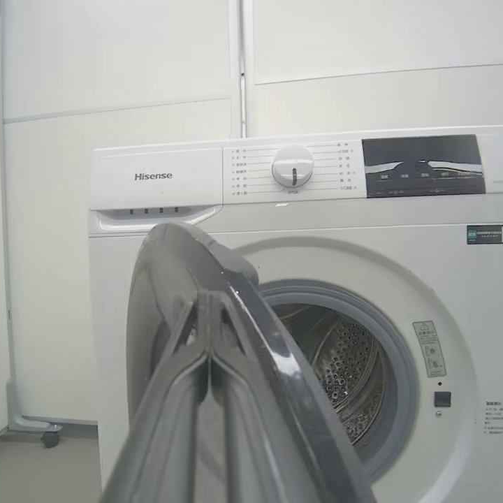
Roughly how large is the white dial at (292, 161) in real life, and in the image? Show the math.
Physical size ≈ 4.9 cm
Edge pixels: (292, 145), (292, 187)
Size in pixels = 187 - 145 = 42 px
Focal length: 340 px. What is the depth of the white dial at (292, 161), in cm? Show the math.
Distance = focal length · physical size / size in pixels = 340 · 4.9 / 42 = 39.7 cm
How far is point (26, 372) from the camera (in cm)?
117.7
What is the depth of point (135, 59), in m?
0.98
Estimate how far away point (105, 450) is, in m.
0.50
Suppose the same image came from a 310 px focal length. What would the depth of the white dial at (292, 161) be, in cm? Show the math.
Distance = focal length · physical size / size in pixels = 310 · 4.9 / 42 = 36.2 cm
